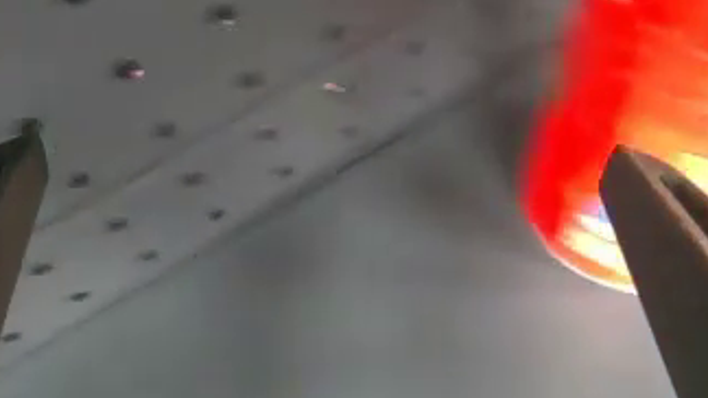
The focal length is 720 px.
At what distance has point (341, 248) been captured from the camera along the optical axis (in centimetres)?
22.5

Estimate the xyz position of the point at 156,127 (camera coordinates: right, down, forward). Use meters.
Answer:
(-0.048, -0.017, 0.171)

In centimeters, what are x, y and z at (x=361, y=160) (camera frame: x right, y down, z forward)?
(0.2, -1.3, 23.7)

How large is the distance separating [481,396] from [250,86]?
0.107 meters

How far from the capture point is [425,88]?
0.226 m

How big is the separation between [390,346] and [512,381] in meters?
0.035

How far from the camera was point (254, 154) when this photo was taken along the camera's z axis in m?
0.203

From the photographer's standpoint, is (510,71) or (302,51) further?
(510,71)

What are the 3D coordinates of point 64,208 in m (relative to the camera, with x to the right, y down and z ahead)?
(-0.074, 0.002, 0.175)

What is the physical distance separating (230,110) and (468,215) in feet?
0.282

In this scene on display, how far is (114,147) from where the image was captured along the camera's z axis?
0.168 metres

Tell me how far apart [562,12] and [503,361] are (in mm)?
111

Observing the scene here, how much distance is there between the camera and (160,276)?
223 mm

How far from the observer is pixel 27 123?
0.147m

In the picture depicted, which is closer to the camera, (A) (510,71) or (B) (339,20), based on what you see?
(B) (339,20)

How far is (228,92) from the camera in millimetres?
176

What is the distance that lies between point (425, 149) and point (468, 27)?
4.4 cm

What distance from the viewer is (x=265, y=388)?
0.208 meters

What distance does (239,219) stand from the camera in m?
0.224

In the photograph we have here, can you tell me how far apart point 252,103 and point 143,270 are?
6.8cm
